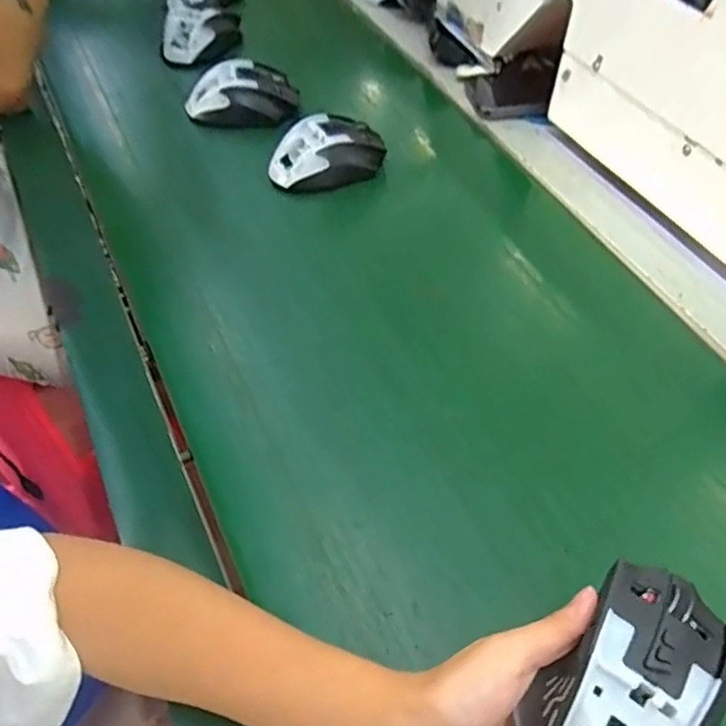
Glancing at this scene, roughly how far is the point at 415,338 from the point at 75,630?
67.9cm

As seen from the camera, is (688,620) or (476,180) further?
(476,180)

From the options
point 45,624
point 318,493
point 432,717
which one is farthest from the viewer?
point 318,493

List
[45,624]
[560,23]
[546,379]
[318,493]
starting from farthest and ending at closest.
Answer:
1. [318,493]
2. [546,379]
3. [560,23]
4. [45,624]

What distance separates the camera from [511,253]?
0.815 metres

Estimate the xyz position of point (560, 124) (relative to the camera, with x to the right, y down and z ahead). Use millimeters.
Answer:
(211, -243, 709)

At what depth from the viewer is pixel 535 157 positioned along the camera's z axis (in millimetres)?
694

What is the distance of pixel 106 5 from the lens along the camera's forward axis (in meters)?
1.040

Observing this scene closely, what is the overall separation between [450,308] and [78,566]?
67.0cm

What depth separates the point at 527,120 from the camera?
0.745 m

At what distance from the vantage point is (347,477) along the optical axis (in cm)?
96.7

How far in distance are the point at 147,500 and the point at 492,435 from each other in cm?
54.9

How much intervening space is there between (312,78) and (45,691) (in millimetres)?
1115

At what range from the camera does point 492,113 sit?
74.0 cm

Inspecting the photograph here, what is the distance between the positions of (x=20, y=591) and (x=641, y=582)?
28.3cm

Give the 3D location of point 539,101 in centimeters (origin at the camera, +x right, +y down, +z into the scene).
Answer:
(19.9, -28.2, 75.3)

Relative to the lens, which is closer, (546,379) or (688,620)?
(688,620)

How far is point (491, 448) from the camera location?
919 millimetres

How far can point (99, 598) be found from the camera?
0.291 meters

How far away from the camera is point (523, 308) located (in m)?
0.855

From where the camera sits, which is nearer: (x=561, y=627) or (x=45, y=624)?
(x=561, y=627)

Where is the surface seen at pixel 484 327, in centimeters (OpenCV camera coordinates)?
(17.1, -4.2, 88.5)

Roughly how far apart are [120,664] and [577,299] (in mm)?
698
